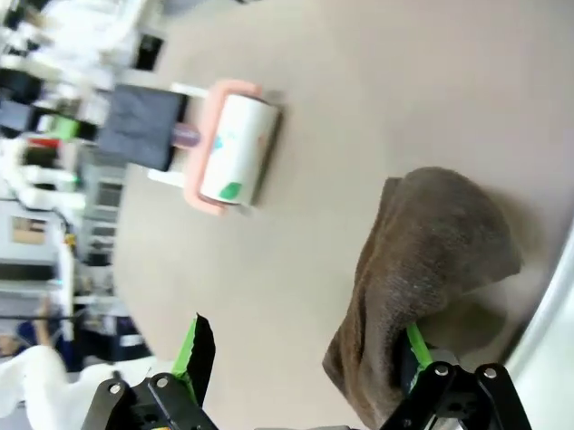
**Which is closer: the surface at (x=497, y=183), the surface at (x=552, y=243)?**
The surface at (x=552, y=243).

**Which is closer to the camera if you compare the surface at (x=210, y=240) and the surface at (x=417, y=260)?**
The surface at (x=417, y=260) sits closer.

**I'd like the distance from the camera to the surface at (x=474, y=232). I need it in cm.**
The camera is 13.4 cm from the surface at (x=474, y=232).

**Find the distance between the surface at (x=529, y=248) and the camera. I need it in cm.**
Close to 16.3 cm.

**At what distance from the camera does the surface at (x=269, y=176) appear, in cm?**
Roughly 33.9 cm from the viewpoint.

